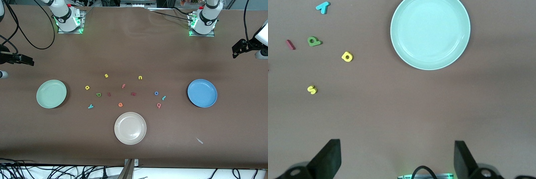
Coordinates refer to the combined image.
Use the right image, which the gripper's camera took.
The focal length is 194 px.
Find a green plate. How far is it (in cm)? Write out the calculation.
Location: (430, 28)
Opposite edges: (389, 29), (470, 29)
Size in the image = 470 - 389 = 81 px
Actual size: about 19.8 cm
Depth = focal length * actual size / size in the image = 194 * 19.8 / 81 = 47.4 cm
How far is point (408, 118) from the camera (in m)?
0.595
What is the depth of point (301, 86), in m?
0.562
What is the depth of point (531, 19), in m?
0.488
